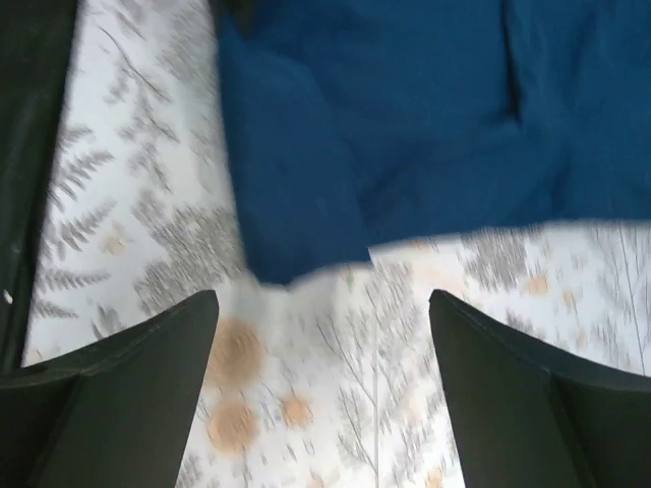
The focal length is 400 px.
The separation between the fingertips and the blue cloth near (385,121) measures 164 millimeters.
